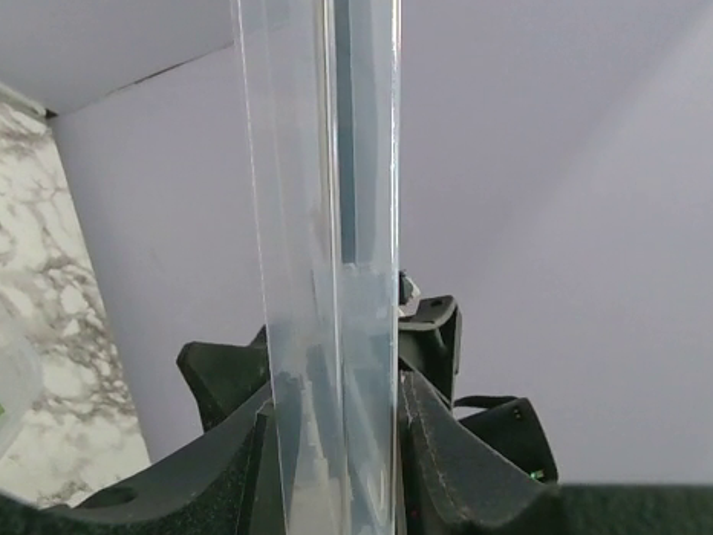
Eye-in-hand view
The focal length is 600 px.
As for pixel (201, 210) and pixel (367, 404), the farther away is pixel (201, 210).
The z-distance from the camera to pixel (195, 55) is 91.4 cm.
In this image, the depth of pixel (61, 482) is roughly 62.7 cm.
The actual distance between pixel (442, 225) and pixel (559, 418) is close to 29.7 cm.
